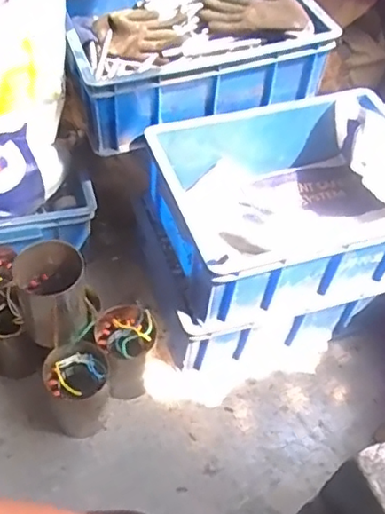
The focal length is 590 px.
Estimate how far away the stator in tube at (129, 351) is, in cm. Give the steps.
Endpoints: (125, 305), (125, 399)
True span ≈ 14.6 cm
Apparent span = 399 - 305 = 94 px
Depth = focal length * true span / apparent span = 590 * 14.6 / 94 = 91.6 cm
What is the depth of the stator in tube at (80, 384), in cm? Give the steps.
Endpoints: (80, 341), (80, 438)
True span ≈ 14.3 cm
Apparent span = 438 - 341 = 97 px
Depth = focal length * true span / apparent span = 590 * 14.3 / 97 = 87.0 cm
